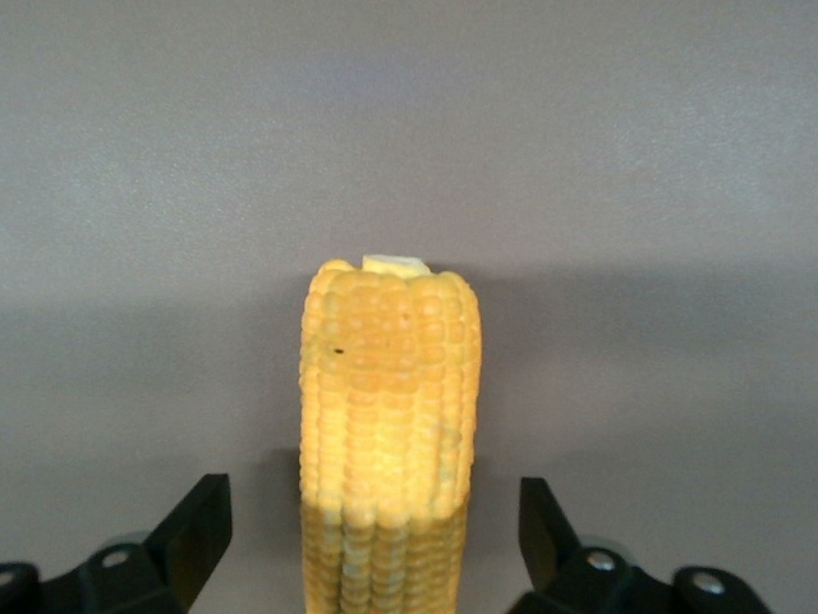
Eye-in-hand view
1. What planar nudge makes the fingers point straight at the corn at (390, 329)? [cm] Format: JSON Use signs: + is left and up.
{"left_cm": -0.5, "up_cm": 5.9}
